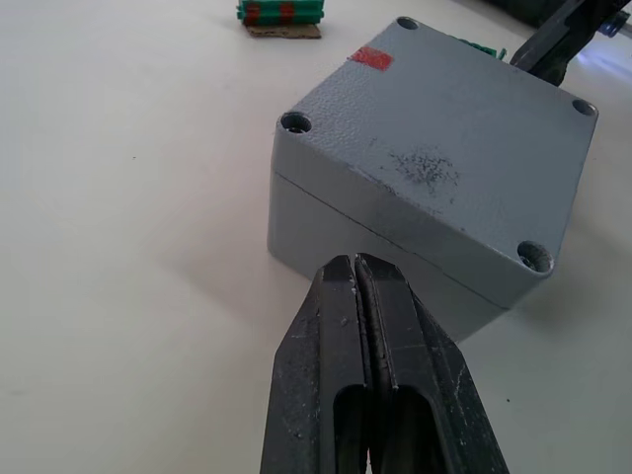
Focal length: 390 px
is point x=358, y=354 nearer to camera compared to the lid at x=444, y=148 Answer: yes
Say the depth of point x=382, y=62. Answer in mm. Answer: It's 119 mm away.
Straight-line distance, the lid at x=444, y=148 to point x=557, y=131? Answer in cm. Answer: That's roughly 3.9 cm.
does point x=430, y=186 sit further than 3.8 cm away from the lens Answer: yes
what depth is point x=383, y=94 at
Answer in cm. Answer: 11.0 cm or so.
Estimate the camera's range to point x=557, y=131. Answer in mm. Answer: Approximately 110 mm.
